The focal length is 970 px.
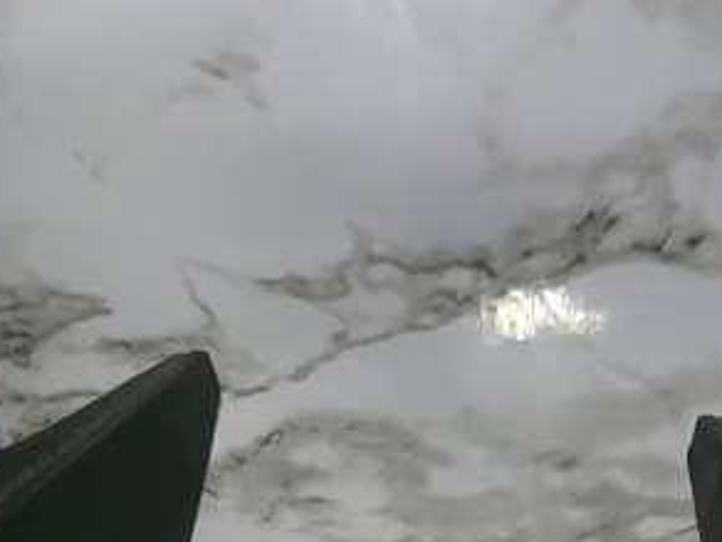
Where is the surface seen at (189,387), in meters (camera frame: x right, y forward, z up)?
(-0.026, 0.151, -0.018)

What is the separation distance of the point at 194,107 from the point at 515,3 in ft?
0.24

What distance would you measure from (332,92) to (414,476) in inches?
3.68

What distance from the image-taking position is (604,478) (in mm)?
223

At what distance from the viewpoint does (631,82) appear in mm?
195

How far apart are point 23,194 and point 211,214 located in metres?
0.05

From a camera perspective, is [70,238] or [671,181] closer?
[671,181]

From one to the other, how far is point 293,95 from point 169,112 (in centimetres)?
2.9

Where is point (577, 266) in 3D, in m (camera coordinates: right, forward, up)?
(0.048, 0.210, 0.001)

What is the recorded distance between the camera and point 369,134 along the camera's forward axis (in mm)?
213

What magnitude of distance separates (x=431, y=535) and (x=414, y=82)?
111 mm

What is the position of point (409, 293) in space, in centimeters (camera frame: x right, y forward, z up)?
(1.1, 22.2, -0.5)

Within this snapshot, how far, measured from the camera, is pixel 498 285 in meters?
0.22

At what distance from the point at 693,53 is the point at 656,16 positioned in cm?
1.1

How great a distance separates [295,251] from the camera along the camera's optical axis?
226 mm

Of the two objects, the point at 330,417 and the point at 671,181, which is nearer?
the point at 671,181

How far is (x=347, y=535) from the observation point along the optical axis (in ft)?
0.81

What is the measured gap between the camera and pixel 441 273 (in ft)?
0.72

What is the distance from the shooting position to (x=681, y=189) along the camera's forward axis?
199 mm

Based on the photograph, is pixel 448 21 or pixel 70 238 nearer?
pixel 448 21

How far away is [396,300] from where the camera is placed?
0.22m
